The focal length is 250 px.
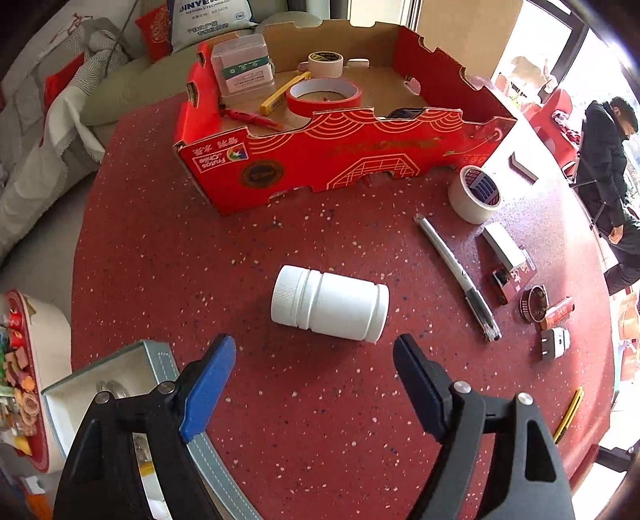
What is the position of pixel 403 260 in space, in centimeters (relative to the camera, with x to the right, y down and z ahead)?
(5.9, -0.8, 15.7)

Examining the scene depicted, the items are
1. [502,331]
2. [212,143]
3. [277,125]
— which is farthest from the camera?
[277,125]

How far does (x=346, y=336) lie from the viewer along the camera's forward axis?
125 millimetres

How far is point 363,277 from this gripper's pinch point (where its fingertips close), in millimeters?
50

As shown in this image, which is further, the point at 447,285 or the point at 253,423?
the point at 447,285

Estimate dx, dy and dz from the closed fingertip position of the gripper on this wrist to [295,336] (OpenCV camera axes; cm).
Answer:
(-1.1, 0.3, 1.3)

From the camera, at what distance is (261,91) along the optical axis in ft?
0.72

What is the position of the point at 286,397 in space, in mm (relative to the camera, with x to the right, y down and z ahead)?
(-16, 74, 132)

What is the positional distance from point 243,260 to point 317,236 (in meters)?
0.05

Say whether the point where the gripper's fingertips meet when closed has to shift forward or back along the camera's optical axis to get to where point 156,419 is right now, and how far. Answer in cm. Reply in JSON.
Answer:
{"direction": "back", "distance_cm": 7.8}

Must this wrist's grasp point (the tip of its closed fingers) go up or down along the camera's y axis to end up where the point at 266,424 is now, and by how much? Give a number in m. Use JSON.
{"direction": "down", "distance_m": 0.056}

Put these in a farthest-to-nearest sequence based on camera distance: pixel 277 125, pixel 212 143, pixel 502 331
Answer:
pixel 277 125 → pixel 502 331 → pixel 212 143

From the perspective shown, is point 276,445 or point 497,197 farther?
point 497,197

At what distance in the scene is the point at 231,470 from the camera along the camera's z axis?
0.12 metres

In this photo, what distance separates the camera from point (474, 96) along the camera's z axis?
16.2 cm

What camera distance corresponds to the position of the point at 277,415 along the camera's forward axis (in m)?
0.13

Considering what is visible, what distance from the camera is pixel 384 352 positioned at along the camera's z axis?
0.455 ft

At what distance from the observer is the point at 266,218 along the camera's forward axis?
0.17 meters

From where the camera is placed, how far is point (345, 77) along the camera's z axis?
0.759 ft

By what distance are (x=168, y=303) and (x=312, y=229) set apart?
11.4cm

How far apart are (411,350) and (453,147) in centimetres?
16.6

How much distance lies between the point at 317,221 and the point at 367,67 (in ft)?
0.87

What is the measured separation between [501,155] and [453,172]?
0.321ft

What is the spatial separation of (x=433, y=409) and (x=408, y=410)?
0.08 m

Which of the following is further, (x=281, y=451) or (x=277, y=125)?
(x=277, y=125)

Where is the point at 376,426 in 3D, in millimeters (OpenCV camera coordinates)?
(37, 92, 124)

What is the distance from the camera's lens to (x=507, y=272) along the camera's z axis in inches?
5.89
